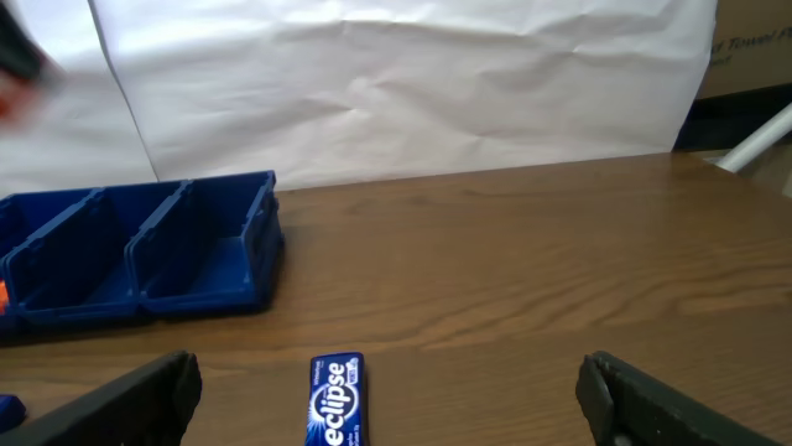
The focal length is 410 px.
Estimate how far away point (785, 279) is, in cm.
37.7
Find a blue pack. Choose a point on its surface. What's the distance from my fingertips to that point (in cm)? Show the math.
Where the fingertips would meet: at (395, 351), depth ≈ 9.9 cm
Blue pack: at (337, 402), depth ≈ 26.1 cm
Ahead = object depth − fingertip depth = 26.1 − 9.9 = 16.2 cm
Right of the fingertips ≈ -3.7 cm
Down from the fingertips ≈ 8.3 cm
Straight-line distance = √(ahead² + right² + down²) = √(16.2² + (-3.7)² + 8.3²) = 18.6 cm
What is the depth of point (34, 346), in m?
0.360
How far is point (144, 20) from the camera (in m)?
0.494
